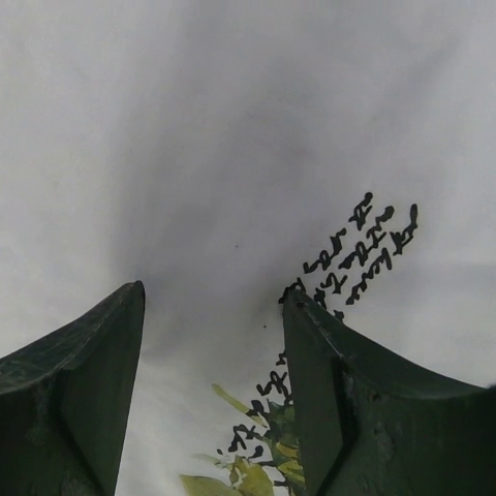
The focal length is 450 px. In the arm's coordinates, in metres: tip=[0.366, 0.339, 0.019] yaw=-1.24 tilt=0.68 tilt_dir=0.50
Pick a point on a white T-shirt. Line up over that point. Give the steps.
White T-shirt: at (44, 150)
Where the gripper would land: (211, 298)
Offset right in the image ≈ -0.054 m
Offset up in the image ≈ 0.048 m
Image right, in the arm's axes = (cos(yaw), sin(yaw)) = (cos(-1.24), sin(-1.24)) = (0.325, -0.946)
Image up, in the arm's axes = (-sin(yaw), cos(yaw)) = (0.946, 0.325)
Move = offset right × image right + offset up × image up = -0.054 × (0.325, -0.946) + 0.048 × (0.946, 0.325) = (0.028, 0.067) m
Goal = tip + move = (0.366, 0.339) + (0.028, 0.067) = (0.394, 0.406) m
Length of the move = √(0.028² + 0.067²) = 0.073 m
Lined up before the move (within 0.02 m)? 0.073 ≥ 0.02, so no
